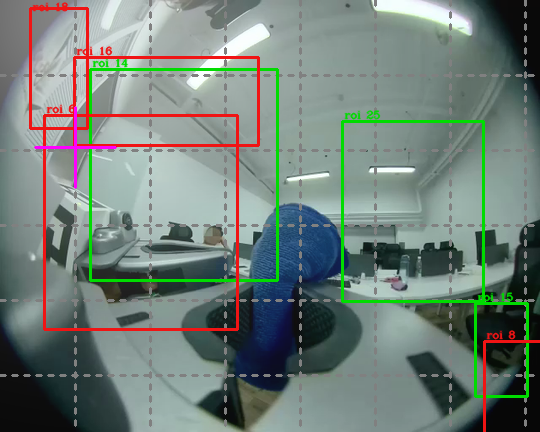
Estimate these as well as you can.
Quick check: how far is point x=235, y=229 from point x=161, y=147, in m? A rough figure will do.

2.5 m

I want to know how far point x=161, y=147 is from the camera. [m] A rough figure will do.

1.7 m

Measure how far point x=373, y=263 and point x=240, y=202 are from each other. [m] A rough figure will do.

3.2 m

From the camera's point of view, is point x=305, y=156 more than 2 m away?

yes

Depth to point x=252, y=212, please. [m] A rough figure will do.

3.9 m

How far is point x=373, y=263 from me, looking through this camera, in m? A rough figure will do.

1.1 m

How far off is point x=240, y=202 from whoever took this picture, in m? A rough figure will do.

3.5 m

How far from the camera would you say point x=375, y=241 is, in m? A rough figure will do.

3.4 m

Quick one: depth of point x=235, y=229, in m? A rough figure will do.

3.2 m

